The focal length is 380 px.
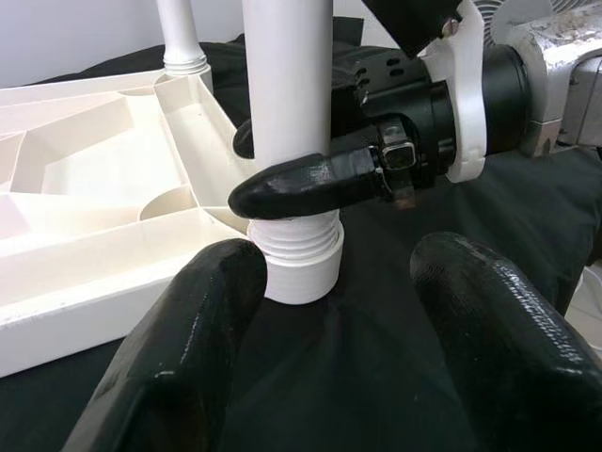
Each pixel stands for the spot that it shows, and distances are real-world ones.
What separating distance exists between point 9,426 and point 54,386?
0.020 m

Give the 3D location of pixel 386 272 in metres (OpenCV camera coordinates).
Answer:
(0.052, 0.032, 0.243)

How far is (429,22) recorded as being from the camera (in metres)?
0.128

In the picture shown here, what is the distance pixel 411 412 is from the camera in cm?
17.5

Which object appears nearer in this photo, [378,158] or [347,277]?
[378,158]

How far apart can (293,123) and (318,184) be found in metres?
0.028

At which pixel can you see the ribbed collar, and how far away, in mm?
(302,259), 200 mm

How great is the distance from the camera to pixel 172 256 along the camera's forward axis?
0.211 m

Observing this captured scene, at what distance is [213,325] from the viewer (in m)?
0.066

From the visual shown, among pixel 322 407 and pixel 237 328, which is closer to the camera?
pixel 237 328

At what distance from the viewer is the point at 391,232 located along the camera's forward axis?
274 mm

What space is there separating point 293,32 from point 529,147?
114mm

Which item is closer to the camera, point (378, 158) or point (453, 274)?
point (453, 274)

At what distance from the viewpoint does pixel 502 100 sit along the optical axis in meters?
0.158

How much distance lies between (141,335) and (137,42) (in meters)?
0.609

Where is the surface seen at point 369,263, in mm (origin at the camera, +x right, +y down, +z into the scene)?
(42, 27, 249)

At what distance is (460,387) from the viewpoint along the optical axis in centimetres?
7.5

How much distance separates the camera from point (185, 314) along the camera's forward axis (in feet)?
0.210
